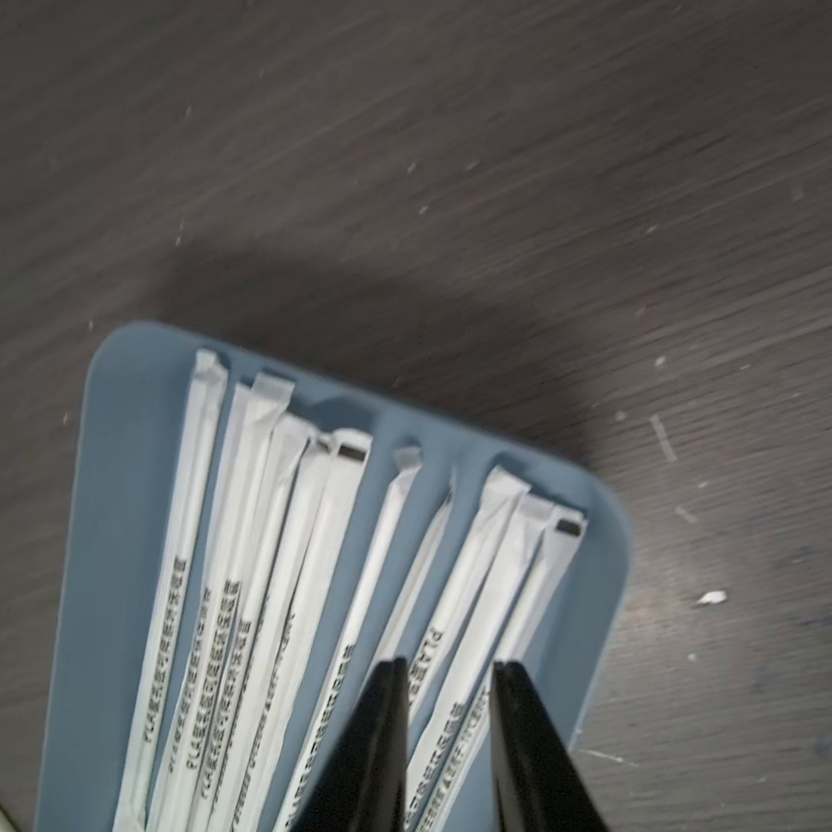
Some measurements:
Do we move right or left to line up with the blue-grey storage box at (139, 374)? left
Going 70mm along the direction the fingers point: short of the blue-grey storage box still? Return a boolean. true
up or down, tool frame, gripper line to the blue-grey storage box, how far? up: 13mm
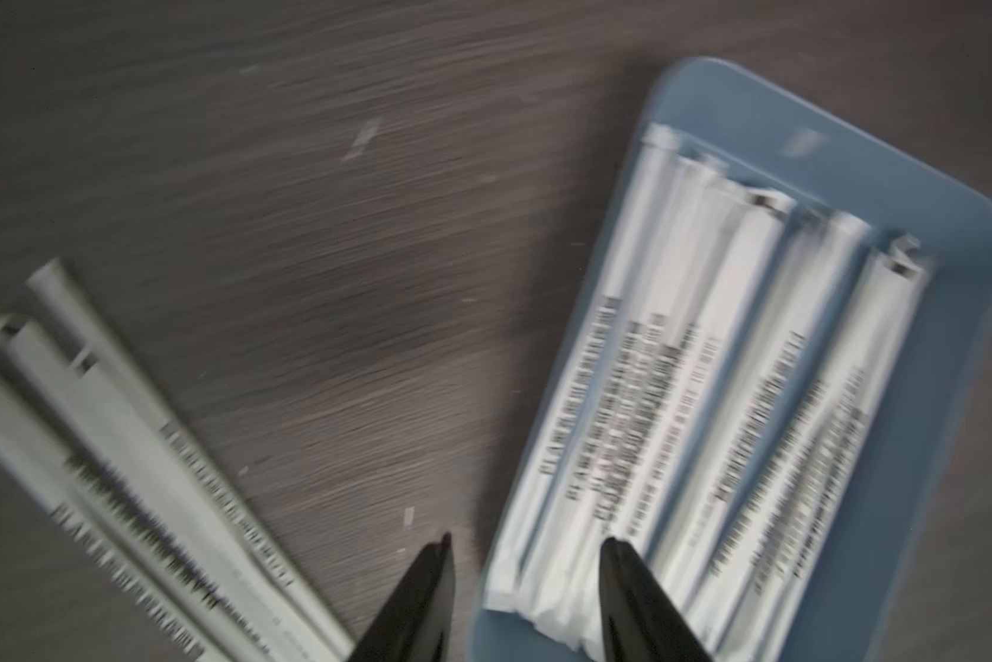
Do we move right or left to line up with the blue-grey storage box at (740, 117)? right
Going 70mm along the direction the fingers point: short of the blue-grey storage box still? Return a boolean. true
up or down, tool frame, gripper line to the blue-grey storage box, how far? up: 93mm
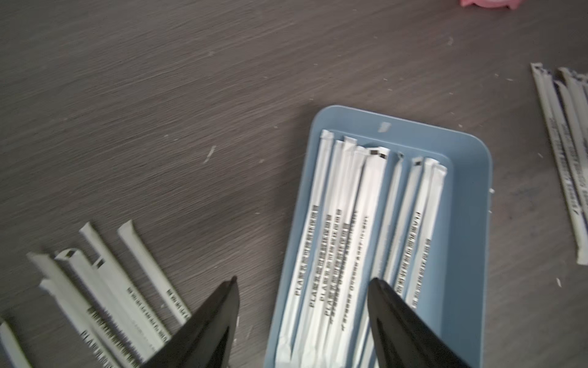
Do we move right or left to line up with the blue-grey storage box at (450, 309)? right
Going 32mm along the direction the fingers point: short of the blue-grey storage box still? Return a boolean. true
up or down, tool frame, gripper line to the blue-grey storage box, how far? down: 121mm
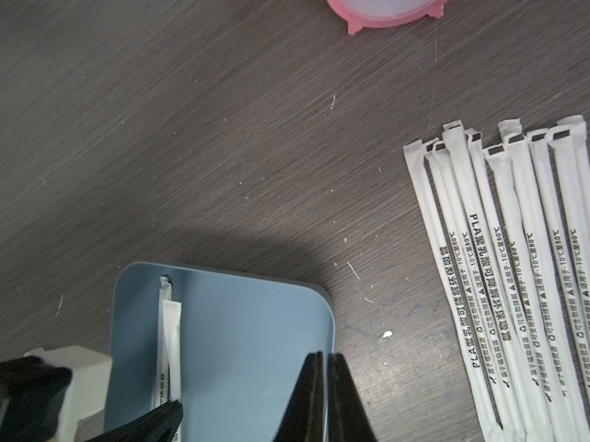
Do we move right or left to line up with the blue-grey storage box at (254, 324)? left
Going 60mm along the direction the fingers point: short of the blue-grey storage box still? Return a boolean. true
